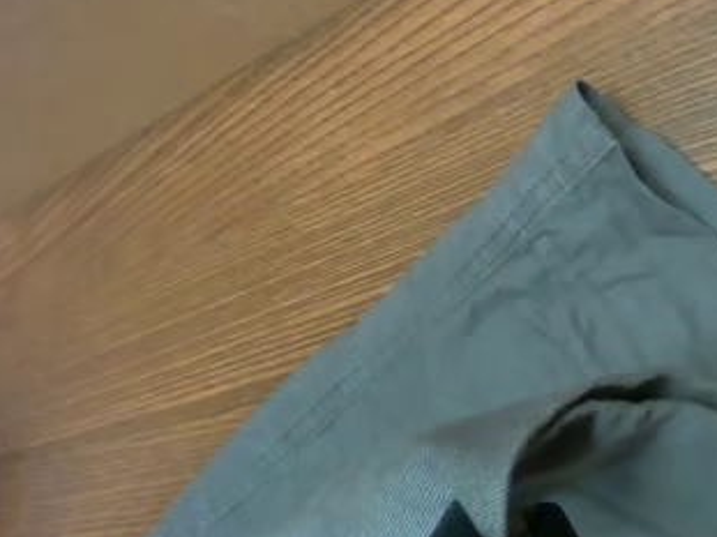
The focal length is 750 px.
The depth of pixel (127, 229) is 465 mm.
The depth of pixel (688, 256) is 229 mm.
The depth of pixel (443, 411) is 290 mm.
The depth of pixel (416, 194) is 316 mm.
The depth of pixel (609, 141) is 252 mm.
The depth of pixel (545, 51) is 279 mm.
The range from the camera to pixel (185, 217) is 427 mm.
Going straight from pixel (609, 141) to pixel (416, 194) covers 91 mm.
